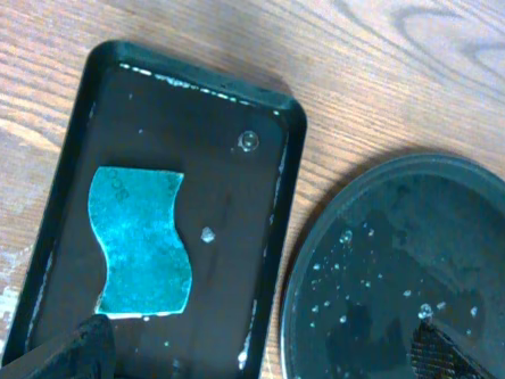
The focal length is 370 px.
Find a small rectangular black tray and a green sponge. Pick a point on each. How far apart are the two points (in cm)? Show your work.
Small rectangular black tray: at (164, 113), depth: about 32.9 cm
Green sponge: at (131, 200), depth: about 29.0 cm
Offset in the image plane: about 8.0 cm
Depth offset = 32.9 - 29.0 = 3.9 cm
Total distance = sqrt(offset in the image plane^2 + depth offset^2) = sqrt(8.0^2 + 3.9^2) = 8.9 cm
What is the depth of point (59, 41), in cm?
31.4
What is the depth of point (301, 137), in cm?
34.2
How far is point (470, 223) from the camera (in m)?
0.424
